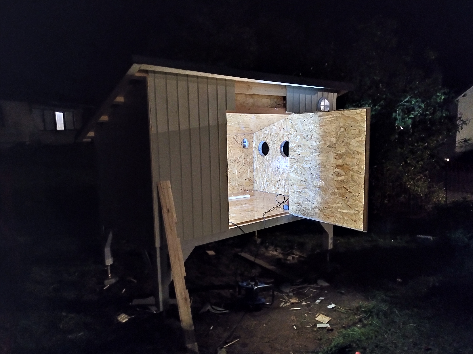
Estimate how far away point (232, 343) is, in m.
2.518
